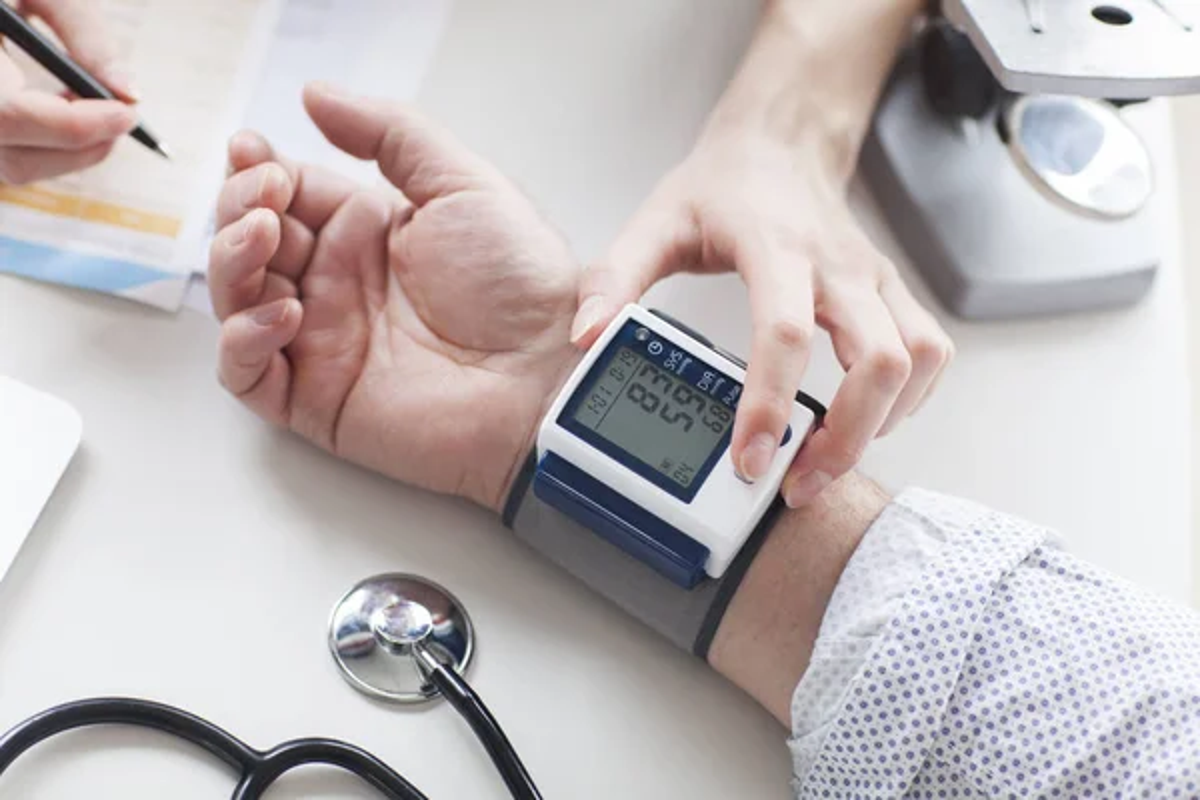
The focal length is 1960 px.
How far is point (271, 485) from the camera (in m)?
0.596
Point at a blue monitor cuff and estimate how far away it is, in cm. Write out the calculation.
Position in the image: (629, 571)
Edges: (503, 515), (727, 609)
Size in the image = √((727 - 503)² + (609 - 515)²) = 243 px
Real size ≈ 7.2 cm
Depth = focal length × real size / size in the image = 1960 × 7.2 / 243 = 58.1 cm
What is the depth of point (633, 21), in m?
0.709
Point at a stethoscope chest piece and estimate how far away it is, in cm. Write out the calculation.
Position in the image: (399, 637)
Edges: (331, 643), (473, 631)
Size in the image = √((473 - 331)² + (643 - 631)²) = 143 px
Real size ≈ 4.1 cm
Depth = focal length × real size / size in the image = 1960 × 4.1 / 143 = 56.2 cm
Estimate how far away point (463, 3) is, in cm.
70.6
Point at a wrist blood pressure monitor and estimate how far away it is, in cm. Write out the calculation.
Position in the image: (659, 449)
Edges: (605, 333), (721, 577)
Size in the image = √((721 - 605)² + (577 - 333)²) = 270 px
Real size ≈ 7.7 cm
Depth = focal length × real size / size in the image = 1960 × 7.7 / 270 = 55.9 cm
